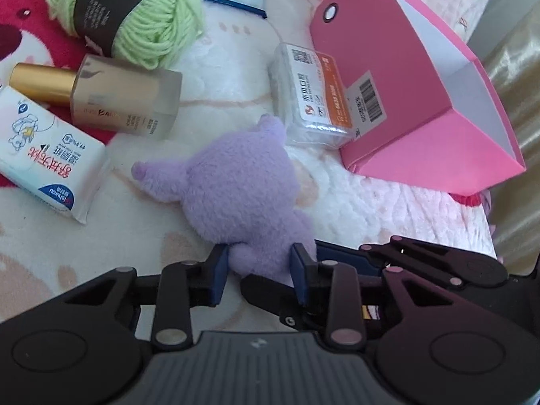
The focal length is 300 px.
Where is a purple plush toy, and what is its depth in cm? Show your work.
Position in the image: (237, 191)
Edges: (206, 147), (253, 273)
Apparent size = √((253 - 206)² + (273 - 147)²) = 134 px
Physical size ≈ 7.1 cm
Depth = focal length × physical size / apparent size = 300 × 7.1 / 134 = 15.9 cm
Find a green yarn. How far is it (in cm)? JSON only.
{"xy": [166, 21], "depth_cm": 14.7}
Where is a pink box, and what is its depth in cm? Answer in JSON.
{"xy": [433, 124], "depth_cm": 17.4}
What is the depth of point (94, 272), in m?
0.13
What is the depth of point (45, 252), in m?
0.12
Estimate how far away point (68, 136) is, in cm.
13.5
